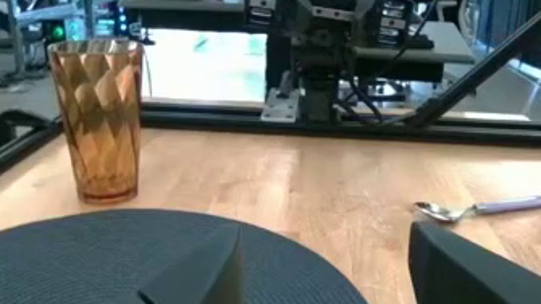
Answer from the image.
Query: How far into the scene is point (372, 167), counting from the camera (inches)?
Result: 25.6
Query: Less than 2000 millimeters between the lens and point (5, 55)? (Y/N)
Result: N
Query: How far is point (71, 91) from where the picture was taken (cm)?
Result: 49.3
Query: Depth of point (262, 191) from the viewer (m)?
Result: 0.577
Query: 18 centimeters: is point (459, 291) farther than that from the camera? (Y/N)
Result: N
